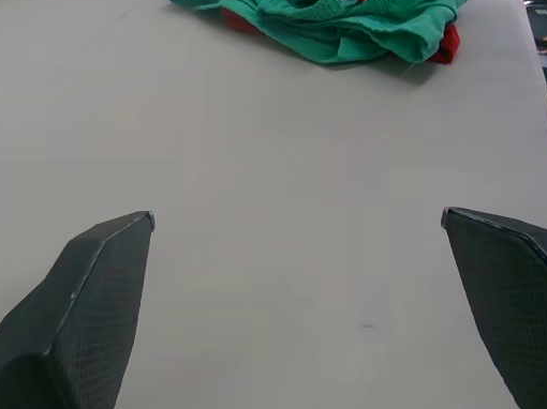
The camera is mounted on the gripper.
Taking the spot at <58, 298> as the reference, how far behind it is the spot at <378, 41> in depth? Tell me briefly. -> Around 10.8 inches deeper.
Taking the spot at <130, 250> as the reference, how far behind it is the spot at <274, 13> in depth? Tell me briefly. -> Around 11.0 inches deeper.
What depth does the camera see the spot at <108, 394> at? Tell me briefly. -> About 2.7 inches.
How far into the scene is the spot at <528, 305>, counting from the camera? Answer in a sentence. -> That's 2.8 inches.
What's the camera depth reading for the spot at <527, 335>? Answer in a sentence. -> The depth is 2.8 inches.
Give an estimate of the distance between the spot at <58, 298> and the spot at <130, 250>. Tell me briefly. -> Around 0.9 inches.
